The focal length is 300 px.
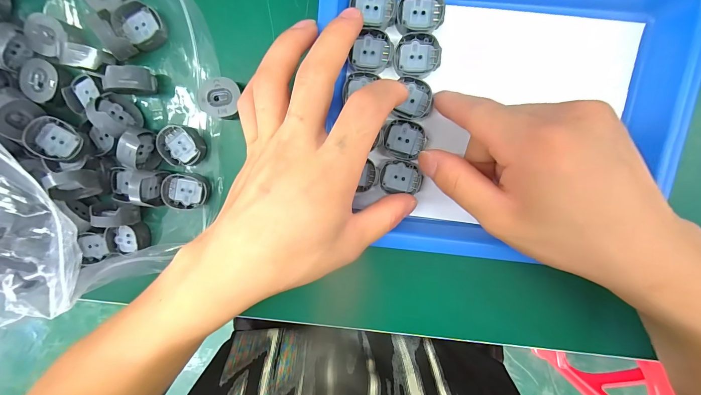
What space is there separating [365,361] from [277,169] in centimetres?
19.4

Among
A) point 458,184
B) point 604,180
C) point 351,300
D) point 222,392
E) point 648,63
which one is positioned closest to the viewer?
point 604,180

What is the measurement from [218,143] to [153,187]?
52 mm

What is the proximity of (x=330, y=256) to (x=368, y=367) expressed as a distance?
0.145 m

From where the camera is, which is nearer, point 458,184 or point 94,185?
point 458,184

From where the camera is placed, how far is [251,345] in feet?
0.815

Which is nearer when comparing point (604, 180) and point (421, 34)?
point (604, 180)

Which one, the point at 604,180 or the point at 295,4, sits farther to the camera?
the point at 295,4

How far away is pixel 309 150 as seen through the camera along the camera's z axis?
146mm

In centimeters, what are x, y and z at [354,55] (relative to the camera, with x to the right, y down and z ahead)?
(0.2, -9.1, 19.1)

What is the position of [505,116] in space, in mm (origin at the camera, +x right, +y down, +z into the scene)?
(71, -37, 137)

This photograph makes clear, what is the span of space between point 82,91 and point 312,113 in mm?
177

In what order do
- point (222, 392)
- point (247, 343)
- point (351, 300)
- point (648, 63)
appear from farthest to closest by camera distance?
point (351, 300) → point (247, 343) → point (222, 392) → point (648, 63)

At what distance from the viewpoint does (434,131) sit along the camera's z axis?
201mm

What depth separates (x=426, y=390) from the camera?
0.754 feet

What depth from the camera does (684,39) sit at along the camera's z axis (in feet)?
0.552

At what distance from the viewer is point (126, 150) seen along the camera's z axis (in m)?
0.190

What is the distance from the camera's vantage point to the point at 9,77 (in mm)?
199

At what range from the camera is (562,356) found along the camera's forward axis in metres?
0.846

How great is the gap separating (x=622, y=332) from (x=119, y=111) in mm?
380

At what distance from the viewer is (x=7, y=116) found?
0.172 metres

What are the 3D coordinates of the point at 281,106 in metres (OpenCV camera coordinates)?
(-0.036, -0.047, 0.155)

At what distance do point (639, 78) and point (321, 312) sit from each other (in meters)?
0.294
